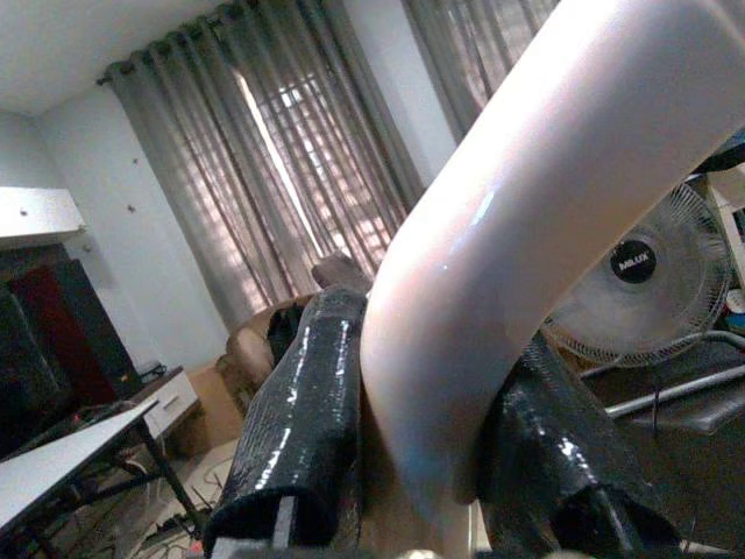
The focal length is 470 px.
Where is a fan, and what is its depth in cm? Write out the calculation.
Location: (636, 290)
Opposite edges: (592, 358), (719, 227)
Size in the image = sqrt((719 - 592)^2 + (358 - 227)^2) = 182 px
True size ≈ 38.9 cm
Distance = focal length * true size / size in the image = 470 * 38.9 / 182 = 100.5 cm
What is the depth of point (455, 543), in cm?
6.9
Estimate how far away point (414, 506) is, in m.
0.067
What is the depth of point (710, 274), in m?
0.998
